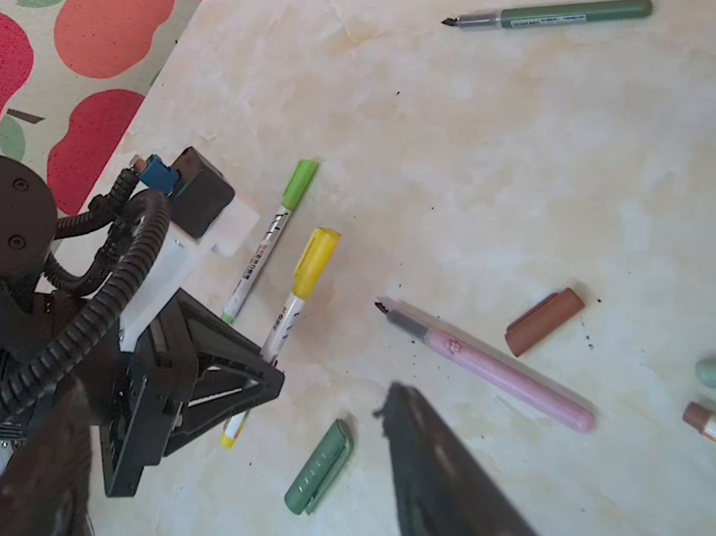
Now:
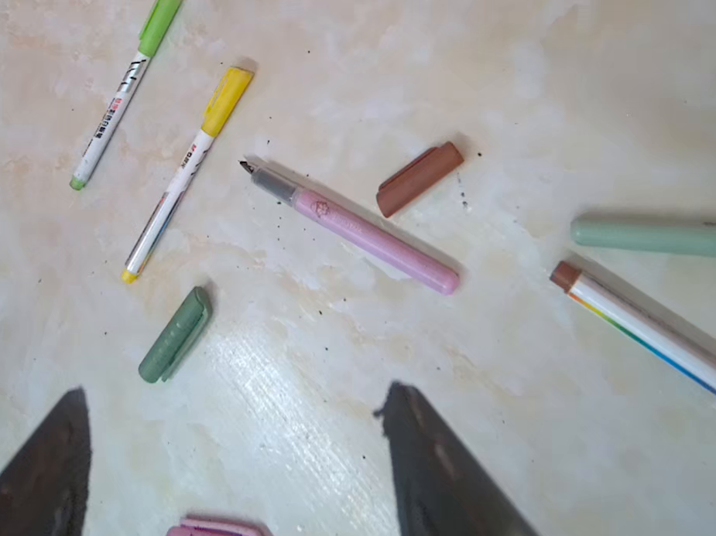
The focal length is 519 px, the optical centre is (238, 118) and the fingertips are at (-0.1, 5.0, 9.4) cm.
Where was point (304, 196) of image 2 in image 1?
[436, 336]
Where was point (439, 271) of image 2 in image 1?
[573, 410]
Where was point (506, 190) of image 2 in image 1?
[629, 334]
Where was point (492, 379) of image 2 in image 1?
[640, 523]
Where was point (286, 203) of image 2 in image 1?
[420, 341]
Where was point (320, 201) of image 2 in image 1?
[452, 340]
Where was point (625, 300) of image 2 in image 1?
out of view
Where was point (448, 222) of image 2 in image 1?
[577, 363]
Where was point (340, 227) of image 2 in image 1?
[474, 365]
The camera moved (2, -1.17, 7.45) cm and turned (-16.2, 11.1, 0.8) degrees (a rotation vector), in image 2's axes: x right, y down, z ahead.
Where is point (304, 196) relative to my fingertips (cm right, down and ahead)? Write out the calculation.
In image 1: (436, 336)
Lens distortion: small, but non-square pixels can throw off triangulation
Depth by eye ≈ 26.1 cm
Right of the camera ≈ 3.3 cm
Down from the camera ≈ 3.7 cm
From the fingertips = (right, down, depth) - fingertips = (3.3, 3.7, 26.1) - (-0.1, 5.0, 9.4) = (3.4, -1.3, 16.7) cm
Would closing now pinch that exact spot? no
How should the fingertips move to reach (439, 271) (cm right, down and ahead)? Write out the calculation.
In image 1: (573, 410)
Lens distortion: small, but non-square pixels can throw off triangulation
Depth by eye ≈ 22.4 cm
Right of the camera ≈ 8.7 cm
Down from the camera ≈ 6.2 cm
From the fingertips = (right, down, depth) - fingertips = (8.7, 6.2, 22.4) - (-0.1, 5.0, 9.4) = (8.8, 1.2, 13.0) cm
Would closing now pinch that exact spot? no
